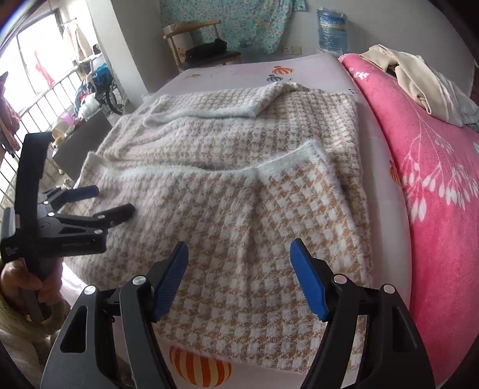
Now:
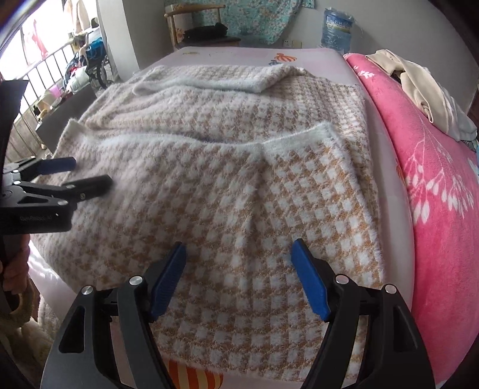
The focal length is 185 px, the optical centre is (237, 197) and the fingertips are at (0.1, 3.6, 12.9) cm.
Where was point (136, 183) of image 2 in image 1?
[155, 209]
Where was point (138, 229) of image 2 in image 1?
[158, 246]
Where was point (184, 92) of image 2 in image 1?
[188, 124]
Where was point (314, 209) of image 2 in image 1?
[304, 220]
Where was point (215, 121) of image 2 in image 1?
[216, 150]
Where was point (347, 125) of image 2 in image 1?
[337, 136]
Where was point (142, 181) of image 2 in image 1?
[159, 208]
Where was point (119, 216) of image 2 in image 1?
[143, 237]
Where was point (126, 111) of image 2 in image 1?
[139, 143]
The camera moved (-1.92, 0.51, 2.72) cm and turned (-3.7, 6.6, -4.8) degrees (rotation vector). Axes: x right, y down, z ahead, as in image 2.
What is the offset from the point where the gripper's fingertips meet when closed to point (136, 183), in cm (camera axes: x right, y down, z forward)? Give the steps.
In image 1: (155, 209)
Lens distortion: too large to triangulate
Depth ≈ 12.8 cm
Right of the camera ≈ -7.9 cm
Down from the camera ≈ -1.1 cm
Offset = (right, down, depth) − fingertips = (-7.9, -1.1, 12.8) − (0.1, 3.6, 12.9) = (-8.0, -4.7, -0.1) cm
Between the fingers? no
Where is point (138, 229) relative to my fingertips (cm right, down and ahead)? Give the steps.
In image 1: (158, 246)
Lens distortion: too large to triangulate
Depth ≈ 11.2 cm
Right of the camera ≈ -6.8 cm
Down from the camera ≈ 2.2 cm
Offset = (right, down, depth) − fingertips = (-6.8, 2.2, 11.2) − (0.1, 3.6, 12.9) = (-6.9, -1.4, -1.7) cm
Between the fingers? no
